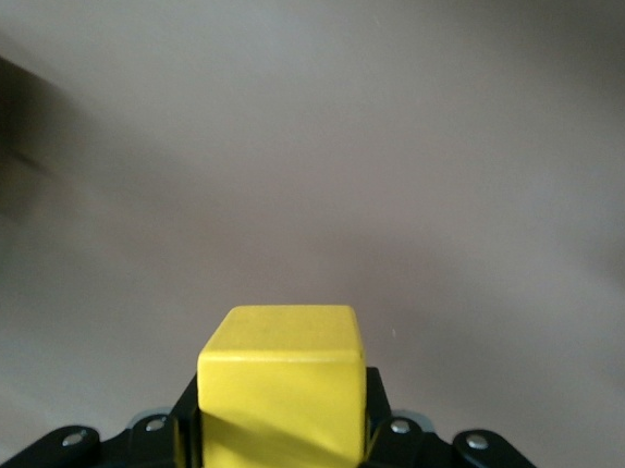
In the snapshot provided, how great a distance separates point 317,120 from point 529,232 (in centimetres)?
25.4

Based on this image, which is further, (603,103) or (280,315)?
(603,103)

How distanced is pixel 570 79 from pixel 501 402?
1.176 ft

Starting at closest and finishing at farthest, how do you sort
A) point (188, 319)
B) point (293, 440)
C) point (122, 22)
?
point (293, 440) < point (122, 22) < point (188, 319)

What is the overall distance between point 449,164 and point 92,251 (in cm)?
41.9

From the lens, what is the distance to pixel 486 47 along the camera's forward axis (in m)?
0.407

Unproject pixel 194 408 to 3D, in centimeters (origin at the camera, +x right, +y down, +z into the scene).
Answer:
(-3.6, 5.3, 12.8)

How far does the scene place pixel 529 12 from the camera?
0.396m

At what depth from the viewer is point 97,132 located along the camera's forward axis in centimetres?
46.9

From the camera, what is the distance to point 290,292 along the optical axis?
19.08 inches

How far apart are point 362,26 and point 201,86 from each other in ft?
0.576

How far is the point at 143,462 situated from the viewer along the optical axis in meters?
0.100

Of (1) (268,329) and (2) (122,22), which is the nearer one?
(1) (268,329)

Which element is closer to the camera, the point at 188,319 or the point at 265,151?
the point at 265,151

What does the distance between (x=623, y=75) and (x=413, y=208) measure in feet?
0.772

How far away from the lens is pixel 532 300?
45.6cm

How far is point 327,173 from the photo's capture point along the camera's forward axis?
0.451 meters

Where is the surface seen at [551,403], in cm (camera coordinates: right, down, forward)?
(27.8, 19.7, 47.9)

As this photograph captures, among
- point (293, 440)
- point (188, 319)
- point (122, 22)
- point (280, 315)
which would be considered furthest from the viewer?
point (188, 319)

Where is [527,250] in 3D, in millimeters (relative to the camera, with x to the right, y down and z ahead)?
(230, 18, 445)

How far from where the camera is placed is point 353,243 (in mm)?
464

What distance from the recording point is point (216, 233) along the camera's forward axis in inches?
18.86

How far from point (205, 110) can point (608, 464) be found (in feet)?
2.024
